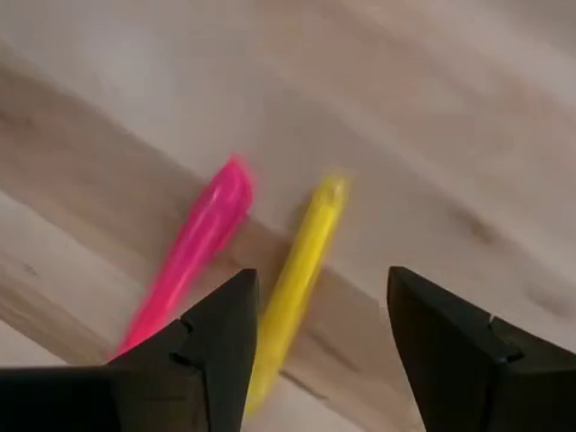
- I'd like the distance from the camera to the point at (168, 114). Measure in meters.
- 0.132 m.
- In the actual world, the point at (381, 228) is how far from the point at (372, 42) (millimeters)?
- 61 mm.
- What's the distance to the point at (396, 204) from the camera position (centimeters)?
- 13.2 cm.
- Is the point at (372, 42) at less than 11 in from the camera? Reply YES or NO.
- YES.
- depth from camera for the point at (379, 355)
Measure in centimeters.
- 14.2 cm.
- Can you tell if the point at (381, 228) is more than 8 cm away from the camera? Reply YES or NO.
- YES.
